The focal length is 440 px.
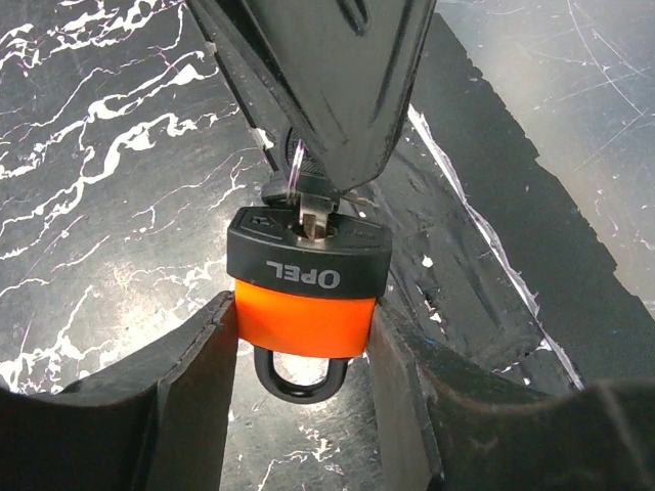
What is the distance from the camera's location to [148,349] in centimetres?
9.4

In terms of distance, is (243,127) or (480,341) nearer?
(480,341)

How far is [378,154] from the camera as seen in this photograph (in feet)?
0.33

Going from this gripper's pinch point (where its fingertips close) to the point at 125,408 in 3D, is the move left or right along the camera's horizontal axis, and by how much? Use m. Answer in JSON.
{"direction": "left", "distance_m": 0.017}

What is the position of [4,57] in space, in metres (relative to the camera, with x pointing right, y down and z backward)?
(-0.280, -0.163, -0.369)

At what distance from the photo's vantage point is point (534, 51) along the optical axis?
297 mm

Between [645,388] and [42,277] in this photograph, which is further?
[42,277]

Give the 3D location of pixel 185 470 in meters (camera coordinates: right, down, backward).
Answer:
(-0.027, 0.043, -0.082)

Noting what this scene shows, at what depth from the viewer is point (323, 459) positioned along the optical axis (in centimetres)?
26.9

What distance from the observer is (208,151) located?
1.052 ft

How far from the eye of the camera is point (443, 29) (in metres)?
0.31

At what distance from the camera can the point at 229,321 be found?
0.412 ft

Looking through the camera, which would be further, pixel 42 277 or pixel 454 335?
pixel 42 277

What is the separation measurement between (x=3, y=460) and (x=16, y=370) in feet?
1.14

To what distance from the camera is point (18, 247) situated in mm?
331

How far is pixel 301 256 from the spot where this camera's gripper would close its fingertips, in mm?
35

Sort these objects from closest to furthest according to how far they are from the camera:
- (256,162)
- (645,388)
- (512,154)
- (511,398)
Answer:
(645,388)
(511,398)
(512,154)
(256,162)

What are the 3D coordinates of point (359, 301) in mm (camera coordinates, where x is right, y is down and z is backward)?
(9, 16, -126)

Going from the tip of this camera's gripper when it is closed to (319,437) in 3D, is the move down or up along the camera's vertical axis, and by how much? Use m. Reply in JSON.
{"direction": "down", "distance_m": 0.100}

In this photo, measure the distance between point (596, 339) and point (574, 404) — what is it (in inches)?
10.20

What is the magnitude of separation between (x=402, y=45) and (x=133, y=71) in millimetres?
326

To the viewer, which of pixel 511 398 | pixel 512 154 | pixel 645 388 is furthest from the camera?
pixel 512 154

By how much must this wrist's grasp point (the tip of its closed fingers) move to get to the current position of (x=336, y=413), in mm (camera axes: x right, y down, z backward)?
(14, 85, -124)

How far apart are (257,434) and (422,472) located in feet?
0.75

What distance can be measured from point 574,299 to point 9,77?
1.518 feet

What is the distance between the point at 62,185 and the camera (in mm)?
335

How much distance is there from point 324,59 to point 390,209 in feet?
0.72
